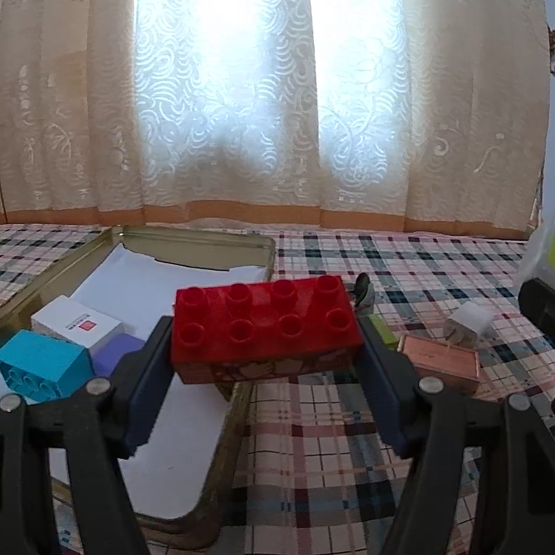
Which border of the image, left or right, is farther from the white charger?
left

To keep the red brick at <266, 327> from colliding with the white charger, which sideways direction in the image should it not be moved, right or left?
right

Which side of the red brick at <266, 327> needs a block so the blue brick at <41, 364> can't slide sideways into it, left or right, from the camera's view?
left

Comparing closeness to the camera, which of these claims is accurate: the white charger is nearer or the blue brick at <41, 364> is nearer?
the blue brick is nearer

